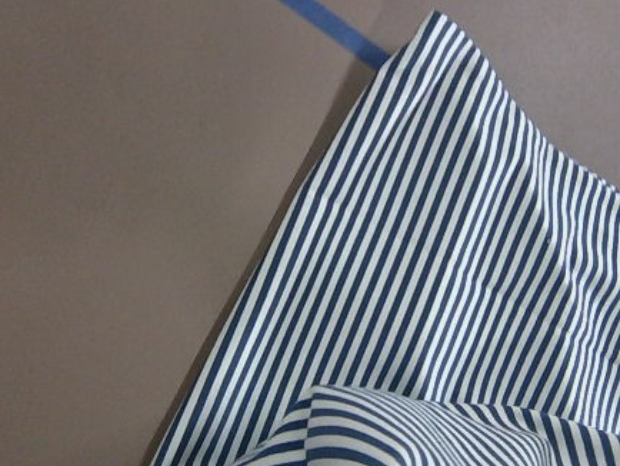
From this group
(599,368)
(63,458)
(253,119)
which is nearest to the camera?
(63,458)

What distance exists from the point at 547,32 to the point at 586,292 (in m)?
0.125

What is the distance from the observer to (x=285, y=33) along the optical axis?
279mm

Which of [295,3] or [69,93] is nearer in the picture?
[69,93]

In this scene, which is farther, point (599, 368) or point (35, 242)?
point (599, 368)

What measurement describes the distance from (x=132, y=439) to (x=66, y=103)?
0.129 m

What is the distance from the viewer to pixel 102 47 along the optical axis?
258 mm

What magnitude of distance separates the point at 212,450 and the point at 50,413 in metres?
0.060

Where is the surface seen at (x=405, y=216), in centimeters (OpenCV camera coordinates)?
(4.0, -0.7, 28.1)

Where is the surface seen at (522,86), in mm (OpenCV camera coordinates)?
(100, -69, 306)

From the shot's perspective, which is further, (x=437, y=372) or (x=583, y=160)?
(x=583, y=160)

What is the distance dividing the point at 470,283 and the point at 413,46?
106 millimetres

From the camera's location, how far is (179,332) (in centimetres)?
26.4

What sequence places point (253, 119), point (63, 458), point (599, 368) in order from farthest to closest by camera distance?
1. point (599, 368)
2. point (253, 119)
3. point (63, 458)

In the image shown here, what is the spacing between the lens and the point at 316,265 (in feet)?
0.898

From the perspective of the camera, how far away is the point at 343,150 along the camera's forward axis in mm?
278

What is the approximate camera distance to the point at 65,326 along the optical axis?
25.3cm

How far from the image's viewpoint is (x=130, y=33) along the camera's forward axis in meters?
0.261

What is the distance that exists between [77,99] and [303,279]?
11.1 centimetres

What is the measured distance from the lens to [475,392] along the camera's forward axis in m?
0.290

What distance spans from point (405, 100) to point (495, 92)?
0.040 m

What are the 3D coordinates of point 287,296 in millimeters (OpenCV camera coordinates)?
(-9, 26, 271)

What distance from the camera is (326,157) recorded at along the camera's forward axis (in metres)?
0.276
